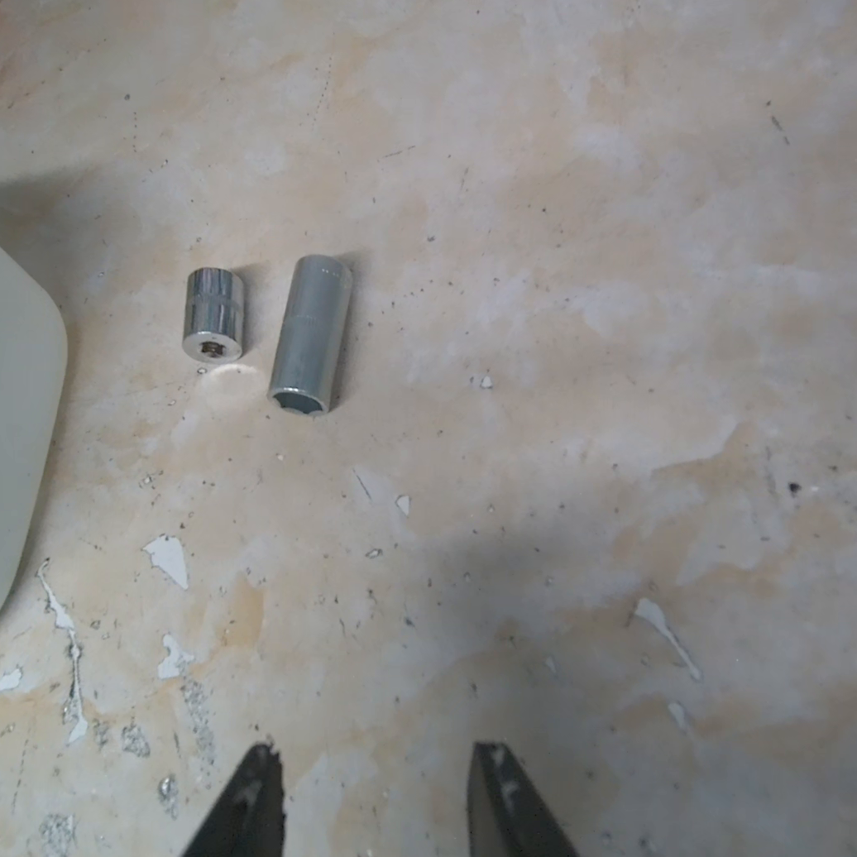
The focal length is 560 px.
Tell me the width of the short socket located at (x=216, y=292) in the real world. Probably around 1.9 cm.
